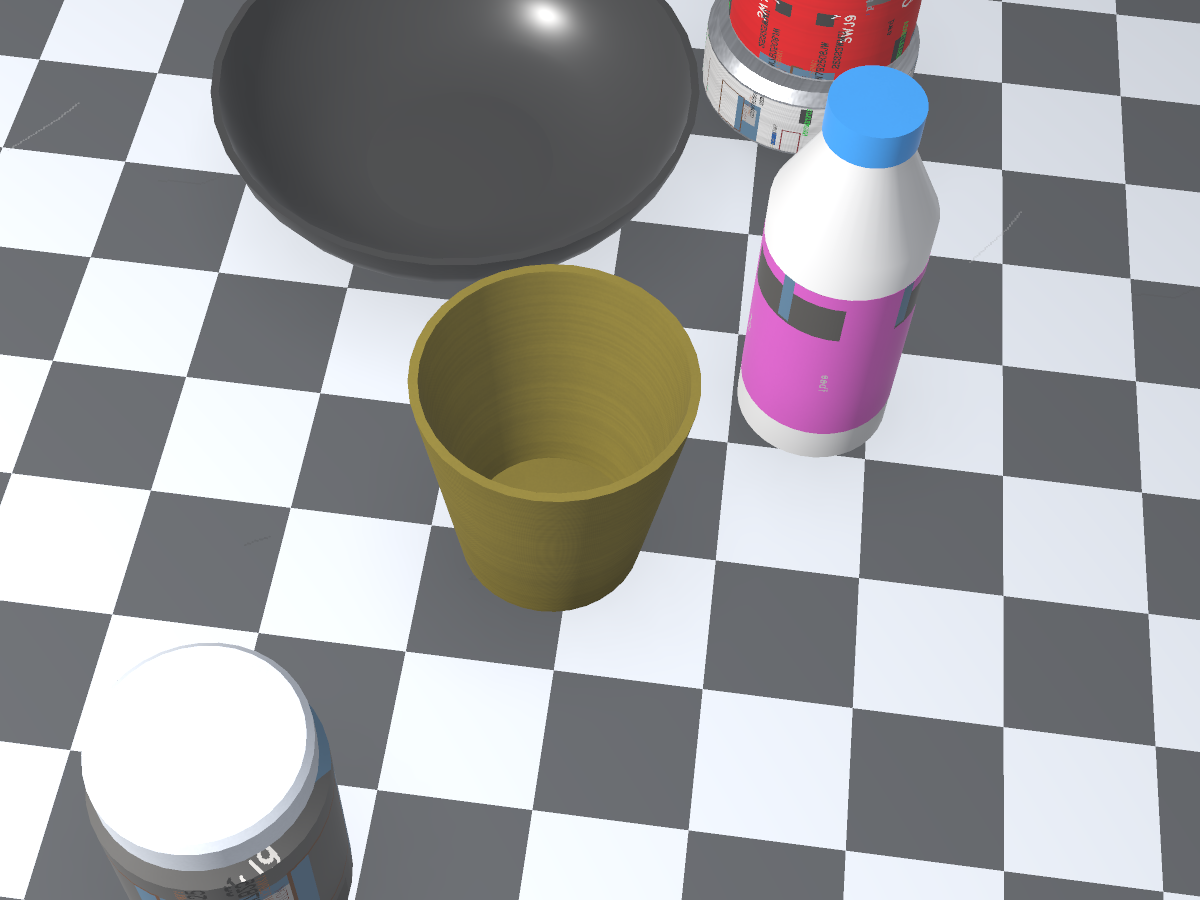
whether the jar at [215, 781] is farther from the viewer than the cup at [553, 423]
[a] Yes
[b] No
b

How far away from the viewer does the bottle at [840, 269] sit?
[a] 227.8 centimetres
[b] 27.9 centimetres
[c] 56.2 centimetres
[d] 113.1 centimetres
c

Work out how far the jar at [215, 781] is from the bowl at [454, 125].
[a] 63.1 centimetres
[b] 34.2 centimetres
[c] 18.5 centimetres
b

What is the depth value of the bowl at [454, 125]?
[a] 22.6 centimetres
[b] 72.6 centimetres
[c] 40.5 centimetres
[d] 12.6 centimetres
b

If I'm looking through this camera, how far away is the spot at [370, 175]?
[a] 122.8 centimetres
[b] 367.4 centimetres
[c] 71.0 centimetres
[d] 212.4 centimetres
c

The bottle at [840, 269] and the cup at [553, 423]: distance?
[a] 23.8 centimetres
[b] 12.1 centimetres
b

